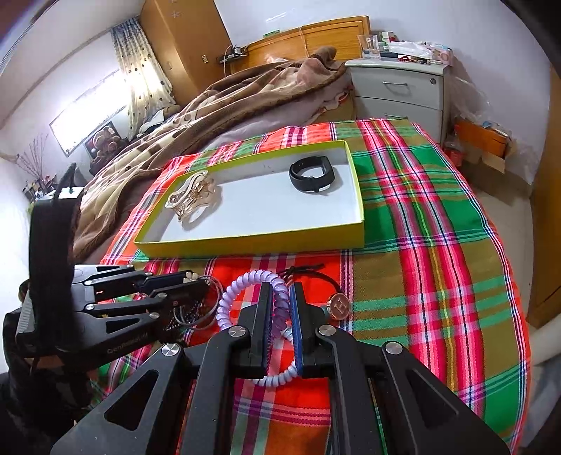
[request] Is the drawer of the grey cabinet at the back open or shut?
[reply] The drawer is shut.
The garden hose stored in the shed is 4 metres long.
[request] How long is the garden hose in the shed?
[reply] 4 metres
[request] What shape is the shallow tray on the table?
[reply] Rectangular
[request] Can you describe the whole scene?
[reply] A black robotic gripper reaches over a table covered with a bright plaid cloth, where some jewellery-like items lie near a shallow tray. The tray holds a black ring-shaped object and a tan, bunched-up item. Behind the table are a bed with a brown blanket, a grey cabinet and a patterned curtain.
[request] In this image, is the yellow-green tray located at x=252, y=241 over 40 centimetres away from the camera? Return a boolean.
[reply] false
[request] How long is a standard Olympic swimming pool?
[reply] A standard Olympic swimming pool is 50 metres long.
